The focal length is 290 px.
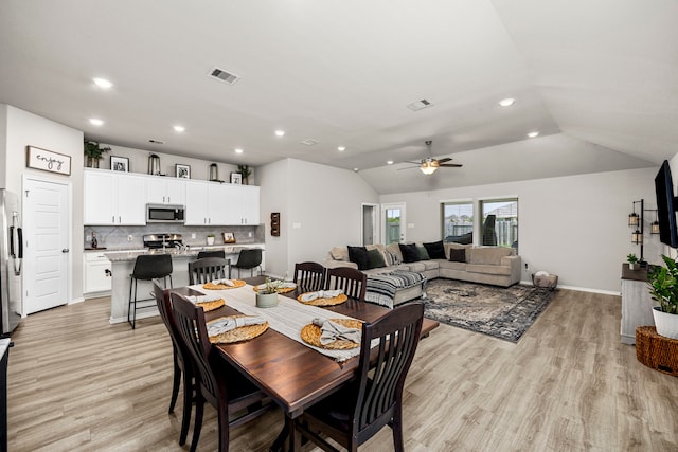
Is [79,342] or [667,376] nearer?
[667,376]

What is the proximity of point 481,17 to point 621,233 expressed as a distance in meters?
5.64

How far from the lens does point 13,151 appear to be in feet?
13.0

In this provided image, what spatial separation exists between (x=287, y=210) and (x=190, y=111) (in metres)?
2.96

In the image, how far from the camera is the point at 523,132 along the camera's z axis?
16.0 ft

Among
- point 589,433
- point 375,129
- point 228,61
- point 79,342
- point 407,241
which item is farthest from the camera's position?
point 407,241

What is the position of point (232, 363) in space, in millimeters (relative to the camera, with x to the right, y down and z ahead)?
(-494, 640, 1345)

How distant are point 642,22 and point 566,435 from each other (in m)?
2.53

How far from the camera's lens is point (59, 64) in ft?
9.21

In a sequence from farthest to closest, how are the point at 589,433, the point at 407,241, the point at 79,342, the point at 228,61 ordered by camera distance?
1. the point at 407,241
2. the point at 79,342
3. the point at 228,61
4. the point at 589,433

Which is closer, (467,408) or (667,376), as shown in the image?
(467,408)

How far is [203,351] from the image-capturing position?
1376 millimetres

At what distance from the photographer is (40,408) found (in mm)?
2129

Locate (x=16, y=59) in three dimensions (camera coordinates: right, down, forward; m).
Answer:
(-3.08, -1.59, 2.76)

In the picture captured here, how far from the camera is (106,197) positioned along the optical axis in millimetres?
5305

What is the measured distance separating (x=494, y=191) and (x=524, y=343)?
182 inches

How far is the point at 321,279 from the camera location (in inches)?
110

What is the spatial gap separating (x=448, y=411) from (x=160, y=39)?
3.73m

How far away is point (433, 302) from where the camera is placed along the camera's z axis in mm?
4906

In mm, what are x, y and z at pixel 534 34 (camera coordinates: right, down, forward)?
(1424, -1397, 2109)

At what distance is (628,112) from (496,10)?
1.99 meters

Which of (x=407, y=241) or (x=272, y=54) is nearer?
(x=272, y=54)

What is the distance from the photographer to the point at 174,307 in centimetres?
156
